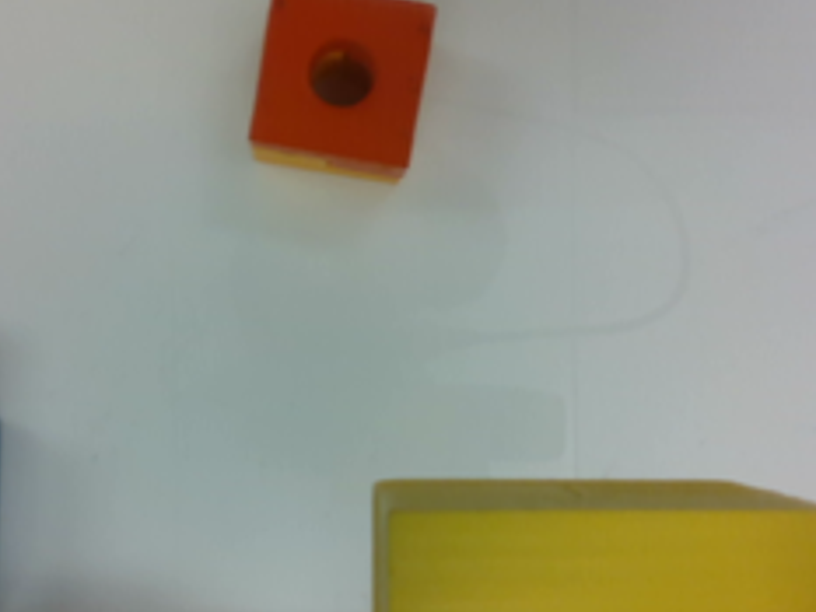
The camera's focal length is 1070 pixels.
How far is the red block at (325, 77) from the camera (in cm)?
25.9
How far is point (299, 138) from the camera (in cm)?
26.4
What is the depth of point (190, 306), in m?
0.29
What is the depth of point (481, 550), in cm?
12.1
